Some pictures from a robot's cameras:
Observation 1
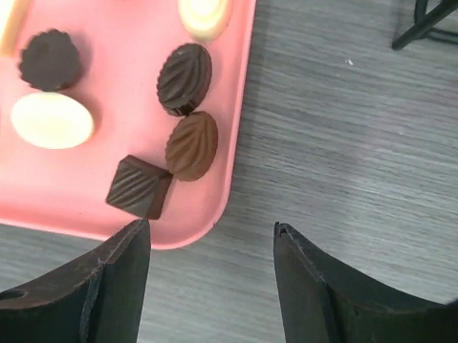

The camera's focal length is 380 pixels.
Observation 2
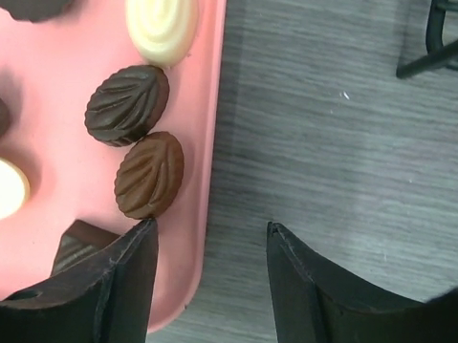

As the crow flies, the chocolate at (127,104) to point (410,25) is 11.0 centimetres.
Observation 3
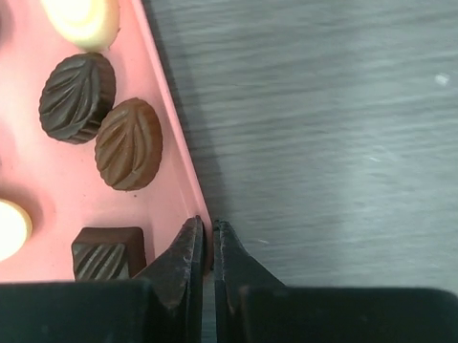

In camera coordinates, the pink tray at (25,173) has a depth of 15.1 centimetres.
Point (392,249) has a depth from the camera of 15.1 centimetres.
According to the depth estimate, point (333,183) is 14.8 centimetres from the camera.
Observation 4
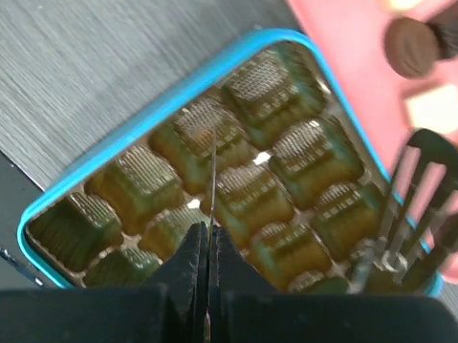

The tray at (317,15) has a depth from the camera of 20.9 centimetres.
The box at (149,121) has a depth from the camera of 17.3 centimetres.
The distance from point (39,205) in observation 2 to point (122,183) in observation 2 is 4.4 centimetres.
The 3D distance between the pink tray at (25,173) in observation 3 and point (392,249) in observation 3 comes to 15.3 centimetres.
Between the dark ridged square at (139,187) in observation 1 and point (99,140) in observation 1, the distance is 3.7 centimetres.
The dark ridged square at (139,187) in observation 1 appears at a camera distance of 18.1 centimetres.
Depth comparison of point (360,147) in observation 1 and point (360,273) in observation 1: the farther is point (360,147) in observation 1.
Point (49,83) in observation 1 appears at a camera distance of 17.4 centimetres.
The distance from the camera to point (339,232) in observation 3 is 15.1 centimetres.
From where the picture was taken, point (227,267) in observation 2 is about 15.4 centimetres away.
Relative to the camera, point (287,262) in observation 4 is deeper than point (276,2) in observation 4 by 4.8 centimetres.
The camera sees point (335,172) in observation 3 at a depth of 14.8 centimetres.
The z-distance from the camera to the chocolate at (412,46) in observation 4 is 20.6 centimetres.
